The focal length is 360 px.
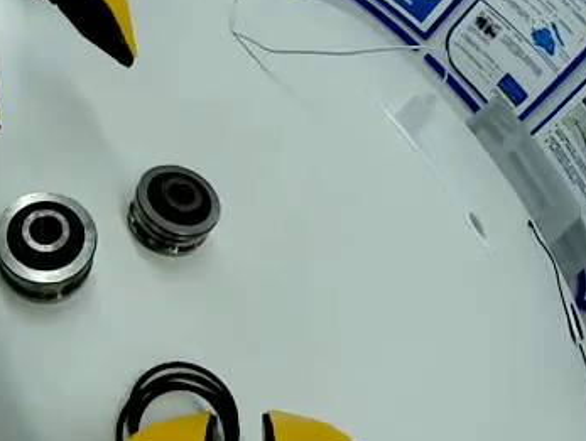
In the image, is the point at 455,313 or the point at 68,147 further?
the point at 455,313

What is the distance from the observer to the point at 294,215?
22.9 cm

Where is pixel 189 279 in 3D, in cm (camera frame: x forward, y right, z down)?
(15.8, -4.7, 2.7)

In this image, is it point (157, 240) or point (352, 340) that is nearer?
point (157, 240)

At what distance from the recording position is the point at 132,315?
0.430 feet

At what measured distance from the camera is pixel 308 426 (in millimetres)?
92

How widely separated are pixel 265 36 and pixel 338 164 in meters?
0.231

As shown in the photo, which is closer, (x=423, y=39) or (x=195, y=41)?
(x=195, y=41)

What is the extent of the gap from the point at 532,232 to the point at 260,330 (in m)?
0.861

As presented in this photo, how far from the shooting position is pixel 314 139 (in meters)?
0.308

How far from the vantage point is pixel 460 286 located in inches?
12.51

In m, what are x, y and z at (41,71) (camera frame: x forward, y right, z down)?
(0.176, -0.158, -0.102)

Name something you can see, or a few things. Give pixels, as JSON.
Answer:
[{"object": "rings", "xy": [178, 408]}]

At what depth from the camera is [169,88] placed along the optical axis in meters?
0.237

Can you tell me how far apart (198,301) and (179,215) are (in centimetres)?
4.0

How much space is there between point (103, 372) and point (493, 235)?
53.7 centimetres

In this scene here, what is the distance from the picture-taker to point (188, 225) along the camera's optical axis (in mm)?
153

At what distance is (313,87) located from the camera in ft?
1.263
